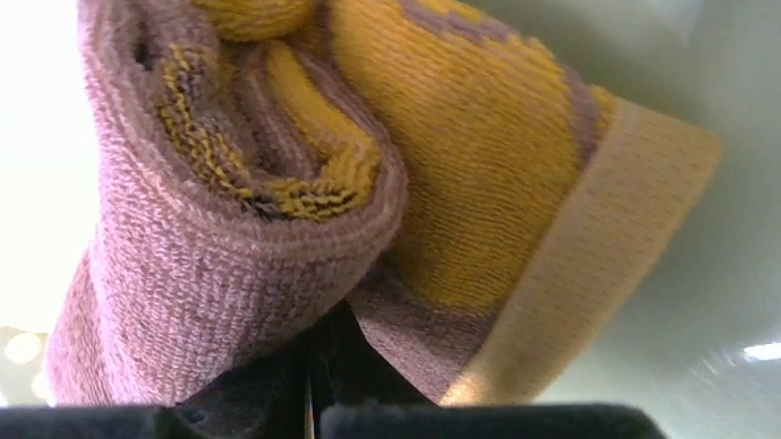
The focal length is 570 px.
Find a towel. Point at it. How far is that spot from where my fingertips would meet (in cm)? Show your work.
Where the fingertips would meet: at (319, 302), depth: about 14.9 cm
Towel: at (363, 152), depth: about 9.2 cm
Forward = object depth - fingertip depth = 9.2 - 14.9 = -5.7 cm
Right of the fingertips: about 1.0 cm
Down from the fingertips: about -3.1 cm
Distance = sqrt(forward^2 + right^2 + down^2) = sqrt((-5.7)^2 + 1.0^2 + (-3.1)^2) = 6.6 cm
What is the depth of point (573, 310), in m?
0.099
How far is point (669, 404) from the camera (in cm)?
11.1
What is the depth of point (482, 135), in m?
0.091
